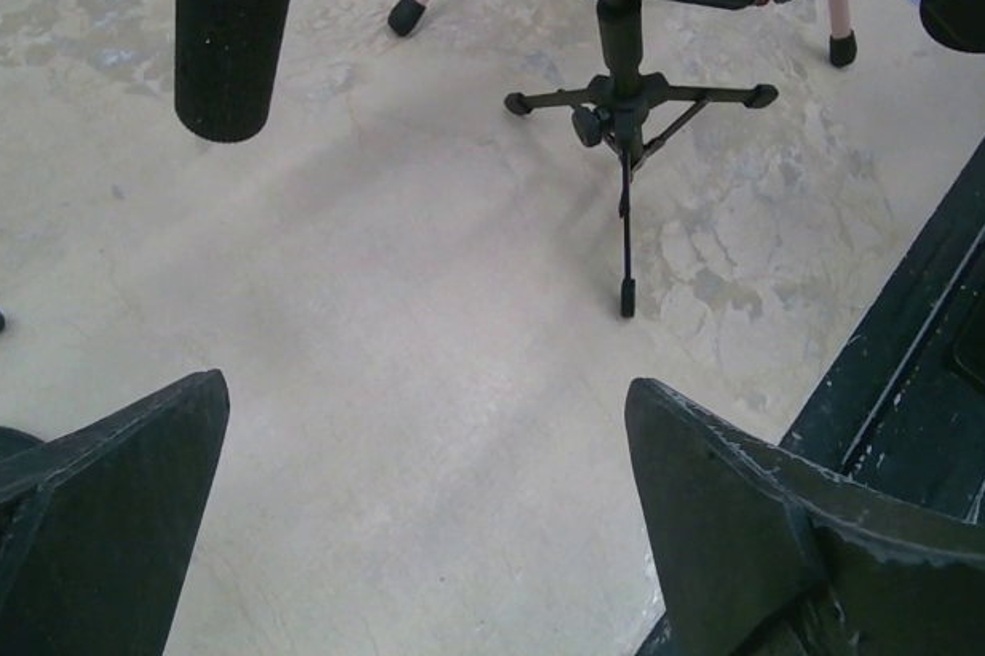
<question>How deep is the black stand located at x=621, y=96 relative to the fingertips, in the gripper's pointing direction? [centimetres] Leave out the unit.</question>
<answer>21.2</answer>
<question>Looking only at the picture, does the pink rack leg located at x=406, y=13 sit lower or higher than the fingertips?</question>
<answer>higher</answer>
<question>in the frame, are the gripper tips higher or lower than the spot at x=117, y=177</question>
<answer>lower</answer>
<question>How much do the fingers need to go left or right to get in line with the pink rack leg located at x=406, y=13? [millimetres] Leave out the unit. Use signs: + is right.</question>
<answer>-30</answer>
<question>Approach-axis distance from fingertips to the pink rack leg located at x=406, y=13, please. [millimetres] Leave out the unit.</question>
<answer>375</answer>
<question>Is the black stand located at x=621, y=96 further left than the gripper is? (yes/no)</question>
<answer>no</answer>
